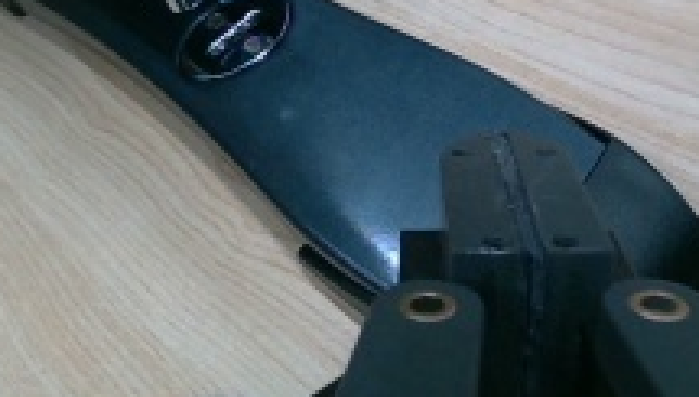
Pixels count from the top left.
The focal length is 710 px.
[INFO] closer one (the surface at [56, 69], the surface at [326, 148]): The surface at [326, 148]
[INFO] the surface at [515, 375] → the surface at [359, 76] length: 8.1 centimetres
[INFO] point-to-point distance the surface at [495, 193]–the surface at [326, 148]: 5.7 centimetres
